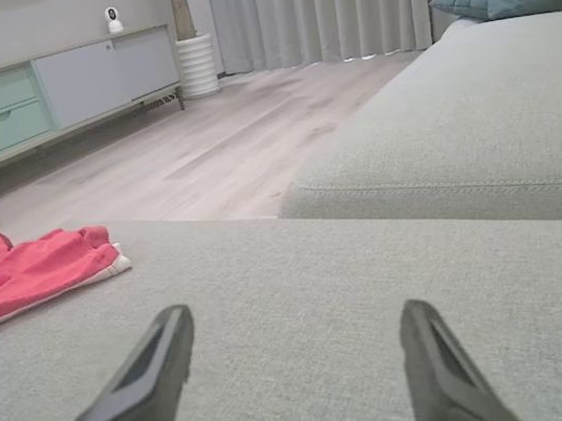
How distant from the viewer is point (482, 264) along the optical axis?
0.989 feet

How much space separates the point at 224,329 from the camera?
0.286 m

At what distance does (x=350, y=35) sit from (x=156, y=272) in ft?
12.098

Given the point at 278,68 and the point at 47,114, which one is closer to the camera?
the point at 47,114

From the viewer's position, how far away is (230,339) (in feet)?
0.903

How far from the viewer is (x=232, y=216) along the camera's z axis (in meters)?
1.505

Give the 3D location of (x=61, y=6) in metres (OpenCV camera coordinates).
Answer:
(-1.187, -1.093, 2.956)

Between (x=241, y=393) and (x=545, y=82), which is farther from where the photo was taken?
(x=545, y=82)

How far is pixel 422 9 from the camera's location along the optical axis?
3510 mm

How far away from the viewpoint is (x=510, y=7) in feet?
4.697

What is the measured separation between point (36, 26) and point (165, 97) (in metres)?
0.766

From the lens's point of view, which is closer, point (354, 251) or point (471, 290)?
point (471, 290)

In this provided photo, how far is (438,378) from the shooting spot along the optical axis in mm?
83

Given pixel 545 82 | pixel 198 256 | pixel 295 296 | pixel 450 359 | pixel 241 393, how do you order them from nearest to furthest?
pixel 450 359, pixel 241 393, pixel 295 296, pixel 198 256, pixel 545 82

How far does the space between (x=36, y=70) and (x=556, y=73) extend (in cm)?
225.3

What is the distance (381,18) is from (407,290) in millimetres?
3671

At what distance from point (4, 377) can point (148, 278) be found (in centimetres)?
11.7

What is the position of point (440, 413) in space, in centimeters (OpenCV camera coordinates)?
(2.6, 3.3, 7.9)

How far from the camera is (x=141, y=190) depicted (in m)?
1.929

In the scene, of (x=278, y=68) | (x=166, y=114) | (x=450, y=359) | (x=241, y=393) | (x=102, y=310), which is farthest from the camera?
(x=278, y=68)

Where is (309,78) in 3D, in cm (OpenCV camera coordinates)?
(18.7, -84.3, 346.0)

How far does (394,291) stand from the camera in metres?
0.287

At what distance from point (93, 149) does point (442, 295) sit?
270.2cm
